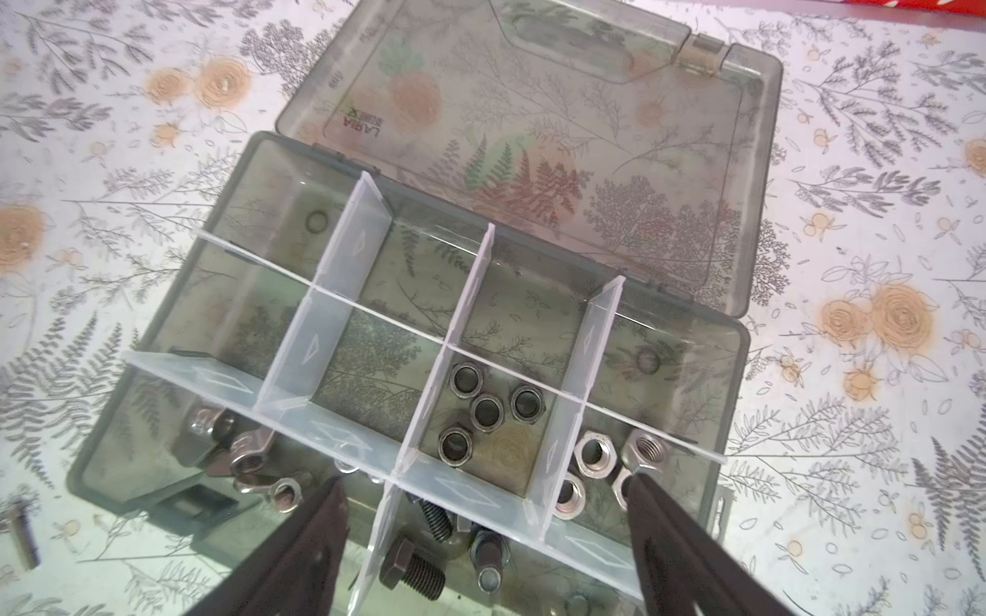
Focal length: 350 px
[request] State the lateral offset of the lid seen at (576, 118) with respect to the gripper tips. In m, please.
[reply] 0.065 metres to the right
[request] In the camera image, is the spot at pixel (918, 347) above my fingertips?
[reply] yes
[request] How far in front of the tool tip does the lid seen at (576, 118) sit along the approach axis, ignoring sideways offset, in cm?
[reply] 22.7 centimetres
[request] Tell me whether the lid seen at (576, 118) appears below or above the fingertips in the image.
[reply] above
